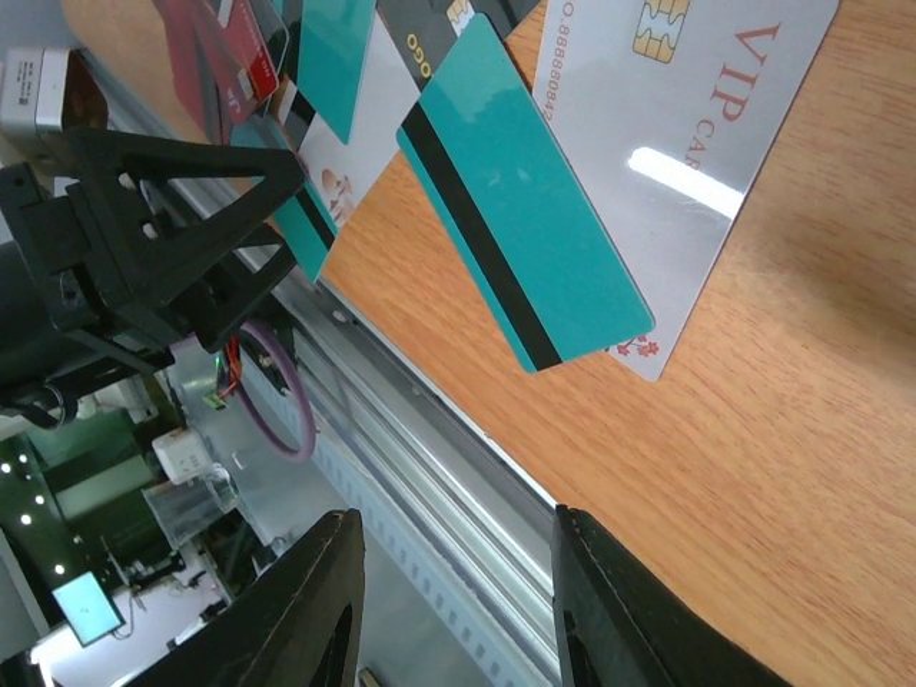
Query: Pushing the white vip card near (663, 96) away from the black Vip card near (424, 27): left or right, camera view?
Result: right
Query: If the gripper were directly over the white vip card near (663, 96) but should be over the black Vip card near (424, 27), which way should it shift to correct the error, right or left?
Result: left
